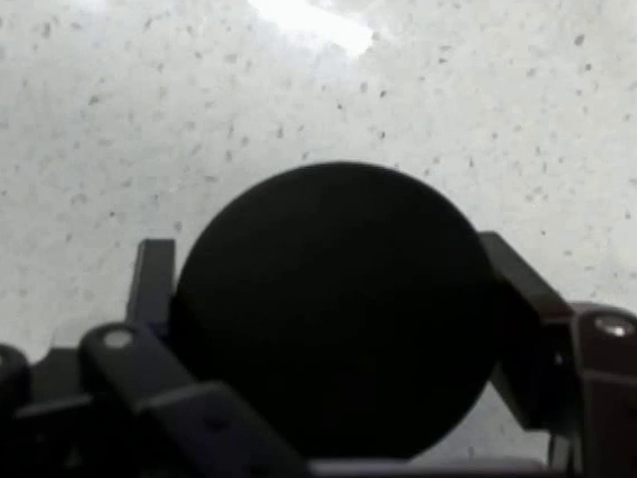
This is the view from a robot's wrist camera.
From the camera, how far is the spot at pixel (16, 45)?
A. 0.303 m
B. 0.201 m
B
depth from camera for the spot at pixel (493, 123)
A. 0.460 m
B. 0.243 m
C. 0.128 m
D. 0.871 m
B
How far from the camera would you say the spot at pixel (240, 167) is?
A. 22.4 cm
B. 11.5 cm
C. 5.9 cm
A
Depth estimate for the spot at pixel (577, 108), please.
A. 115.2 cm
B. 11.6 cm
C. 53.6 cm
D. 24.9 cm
D
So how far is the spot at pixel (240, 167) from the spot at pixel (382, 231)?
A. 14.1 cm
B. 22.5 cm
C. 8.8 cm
C
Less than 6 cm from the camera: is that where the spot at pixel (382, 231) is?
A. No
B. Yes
A
